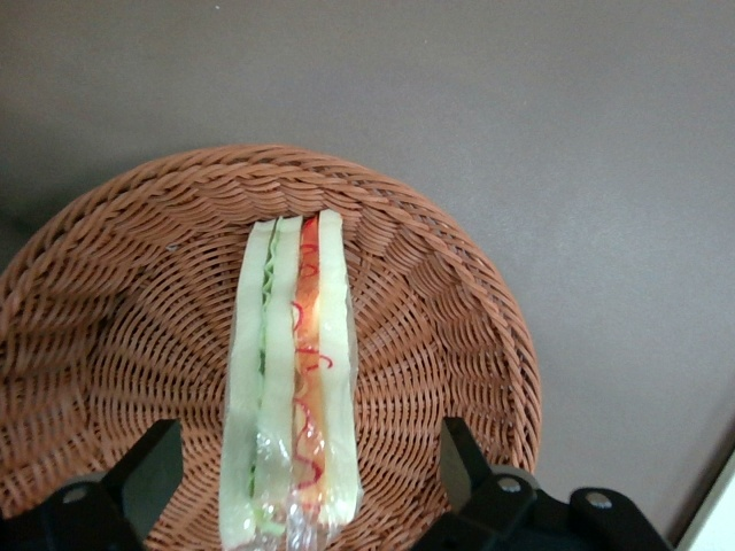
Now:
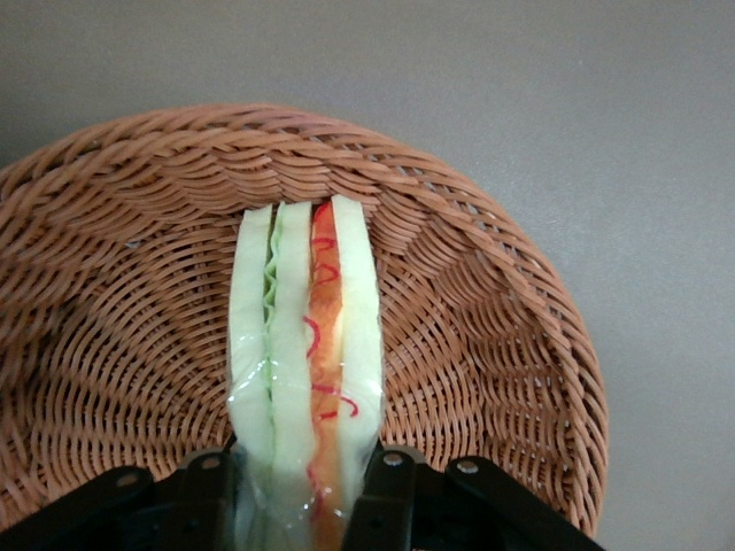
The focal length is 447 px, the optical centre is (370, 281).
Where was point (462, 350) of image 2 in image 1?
[431, 333]
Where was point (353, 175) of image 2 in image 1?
[340, 195]
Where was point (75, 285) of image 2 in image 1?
[127, 279]
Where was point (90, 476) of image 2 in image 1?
[135, 432]
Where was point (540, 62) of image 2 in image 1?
[492, 103]
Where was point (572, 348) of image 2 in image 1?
[510, 327]
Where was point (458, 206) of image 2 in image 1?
[420, 218]
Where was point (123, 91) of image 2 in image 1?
[165, 129]
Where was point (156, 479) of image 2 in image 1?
[186, 434]
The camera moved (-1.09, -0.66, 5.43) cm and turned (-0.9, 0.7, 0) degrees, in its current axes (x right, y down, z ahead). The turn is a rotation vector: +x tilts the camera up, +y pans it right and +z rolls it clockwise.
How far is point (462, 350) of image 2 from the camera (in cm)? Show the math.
In image 1: (431, 333)
Lens distortion: small
With the camera's turn undone = (431, 333) rotated by (0.9, -0.7, 0) degrees = (425, 326)
Shift in x = 425 - 462 = -37 px
Pixels from centre = 425 - 370 = 55 px
Depth = (focal length * move right - pixels from centre * move ahead) / shift = (447 * (-1.09) - 55 * 5.43) / (-37) = (-487.23 - 298.65) / (-37) = -785.88 / (-37) = 21.2 cm
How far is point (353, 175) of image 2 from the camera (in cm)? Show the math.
In image 1: (340, 195)
Lens distortion: small
With the camera's turn undone = (340, 195) rotated by (0.9, -0.7, 0) degrees = (334, 188)
Shift in x = 334 - 353 = -19 px
Pixels from centre = 334 - 370 = -36 px
Depth = (focal length * move right - pixels from centre * move ahead) / shift = (447 * (-1.09) - (-36) * 5.43) / (-19) = (-487.23 - (-195.48)) / (-19) = -291.75 / (-19) = 15.4 cm
